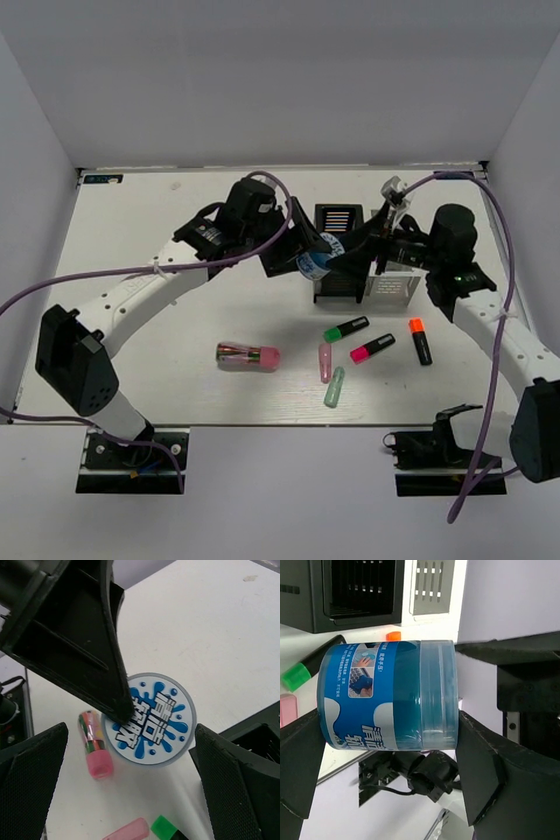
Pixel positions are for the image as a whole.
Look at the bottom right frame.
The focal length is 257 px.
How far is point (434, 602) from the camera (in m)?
0.35
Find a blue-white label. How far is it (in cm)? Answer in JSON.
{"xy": [384, 690], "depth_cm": 12.4}
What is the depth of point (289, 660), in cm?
33.3
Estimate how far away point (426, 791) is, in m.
0.48
